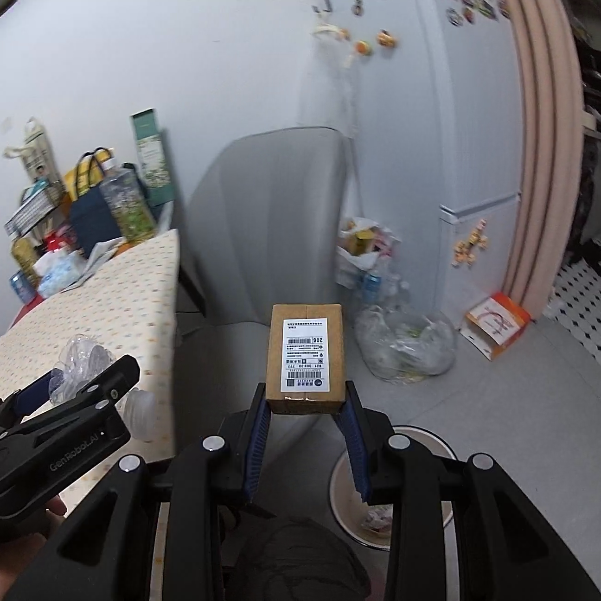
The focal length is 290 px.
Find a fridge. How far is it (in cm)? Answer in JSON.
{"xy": [438, 101], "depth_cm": 52.2}
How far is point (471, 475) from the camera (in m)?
0.058
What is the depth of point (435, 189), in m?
0.728
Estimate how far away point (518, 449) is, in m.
0.682
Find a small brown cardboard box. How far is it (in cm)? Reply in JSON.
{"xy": [299, 327], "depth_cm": 12.4}
